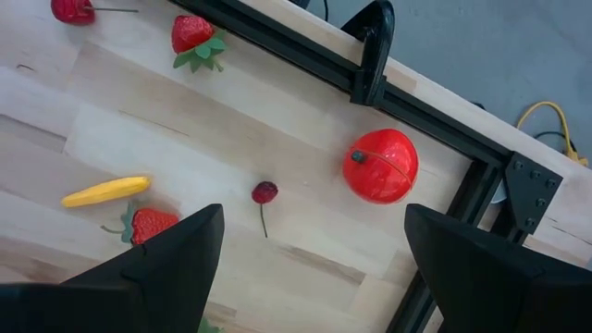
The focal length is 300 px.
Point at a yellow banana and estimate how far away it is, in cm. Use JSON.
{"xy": [105, 192], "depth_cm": 23.2}
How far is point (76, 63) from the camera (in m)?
0.224
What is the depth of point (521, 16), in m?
1.161
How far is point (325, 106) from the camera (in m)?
0.256
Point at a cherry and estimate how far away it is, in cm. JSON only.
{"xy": [265, 192], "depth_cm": 24.2}
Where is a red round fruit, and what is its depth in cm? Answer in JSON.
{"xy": [380, 166], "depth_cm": 22.1}
